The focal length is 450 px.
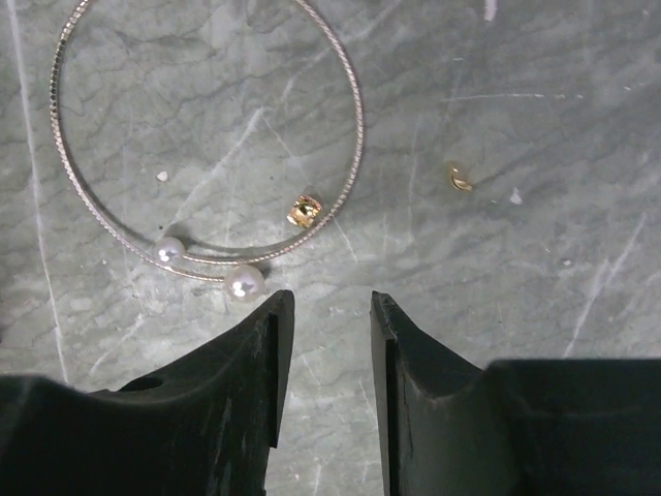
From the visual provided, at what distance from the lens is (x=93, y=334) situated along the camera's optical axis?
20.6 centimetres

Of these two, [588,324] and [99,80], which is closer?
[99,80]

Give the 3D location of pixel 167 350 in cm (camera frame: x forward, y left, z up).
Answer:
(20.8, 7.4, -4.7)

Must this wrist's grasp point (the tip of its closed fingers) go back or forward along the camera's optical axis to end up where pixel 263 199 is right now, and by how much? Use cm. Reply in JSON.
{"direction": "forward", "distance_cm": 2.4}

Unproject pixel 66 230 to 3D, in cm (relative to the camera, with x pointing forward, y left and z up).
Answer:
(18.4, 10.6, 0.7)

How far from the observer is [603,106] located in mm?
151

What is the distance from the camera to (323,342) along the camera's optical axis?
201 mm

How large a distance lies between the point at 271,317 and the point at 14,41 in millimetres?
130

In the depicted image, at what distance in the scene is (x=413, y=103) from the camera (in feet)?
0.509

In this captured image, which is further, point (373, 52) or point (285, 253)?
point (285, 253)

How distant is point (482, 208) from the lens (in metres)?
0.170

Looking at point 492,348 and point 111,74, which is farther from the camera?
point 492,348

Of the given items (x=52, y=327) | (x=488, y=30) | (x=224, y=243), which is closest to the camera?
(x=488, y=30)

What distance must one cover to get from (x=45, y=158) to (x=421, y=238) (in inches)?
5.76

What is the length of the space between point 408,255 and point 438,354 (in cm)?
9.4

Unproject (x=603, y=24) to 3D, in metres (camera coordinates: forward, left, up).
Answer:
(0.141, -0.089, 0.073)

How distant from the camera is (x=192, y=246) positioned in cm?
18.4

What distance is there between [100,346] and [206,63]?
13.7 centimetres

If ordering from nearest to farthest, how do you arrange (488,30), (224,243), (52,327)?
(488,30) < (224,243) < (52,327)

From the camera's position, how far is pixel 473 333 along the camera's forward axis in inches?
7.67

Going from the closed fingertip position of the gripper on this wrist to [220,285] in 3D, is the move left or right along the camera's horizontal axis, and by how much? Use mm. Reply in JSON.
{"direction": "left", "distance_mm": 47}

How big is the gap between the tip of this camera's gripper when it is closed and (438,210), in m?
0.057

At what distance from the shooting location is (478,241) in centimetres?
17.6

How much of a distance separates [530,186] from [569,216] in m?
0.021

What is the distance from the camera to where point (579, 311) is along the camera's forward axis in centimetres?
18.7

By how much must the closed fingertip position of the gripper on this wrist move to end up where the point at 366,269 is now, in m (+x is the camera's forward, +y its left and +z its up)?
(0.035, -0.014, 0.009)

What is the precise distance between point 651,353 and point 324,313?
14.8 cm
